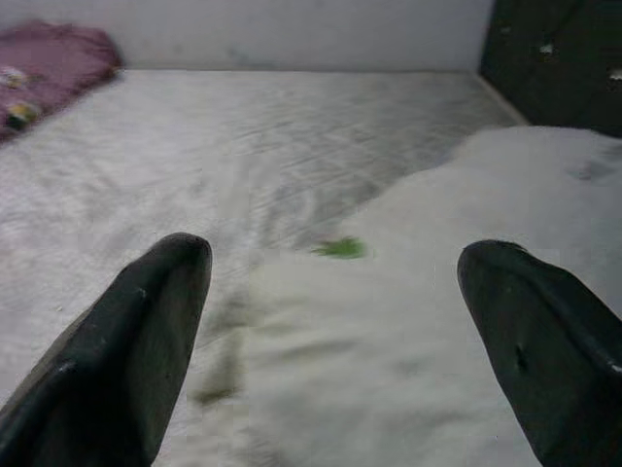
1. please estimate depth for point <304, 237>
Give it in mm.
About 604 millimeters.
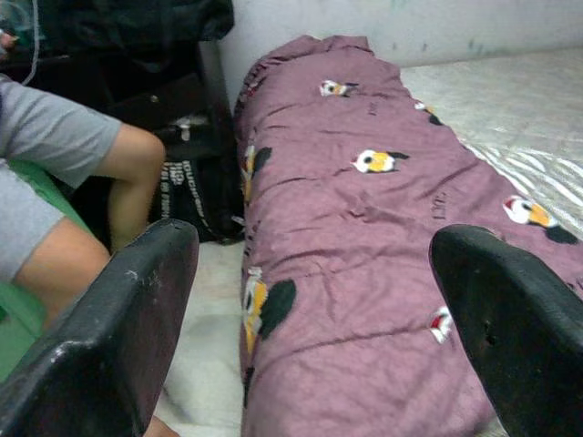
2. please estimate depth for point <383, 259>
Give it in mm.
About 572 millimeters.
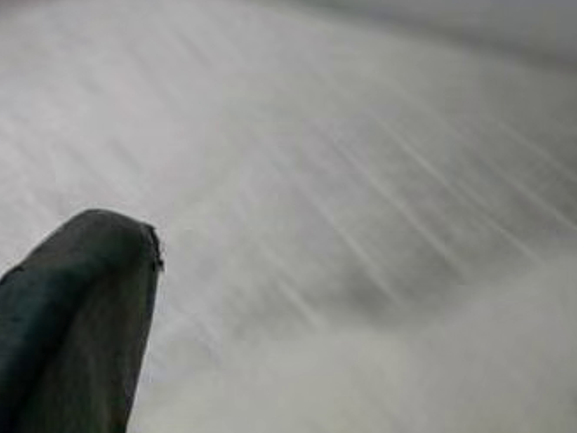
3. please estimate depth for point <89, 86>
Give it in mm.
About 1000 millimeters.
